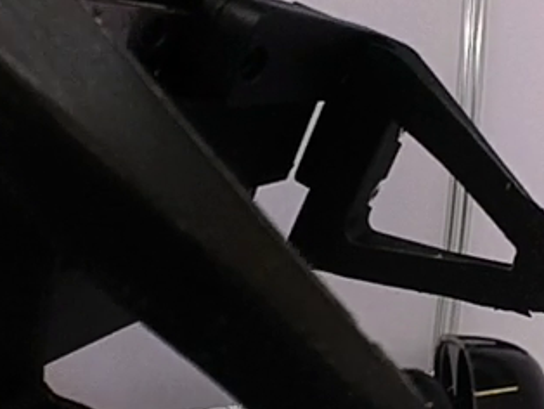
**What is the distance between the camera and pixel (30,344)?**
Approximately 67 millimeters.

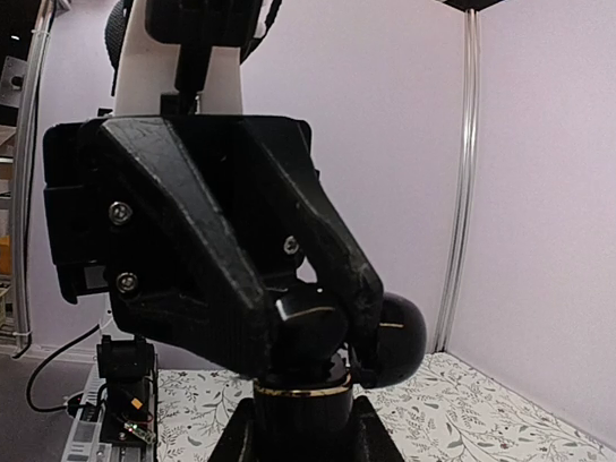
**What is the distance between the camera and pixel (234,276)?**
Approximately 62 millimeters.

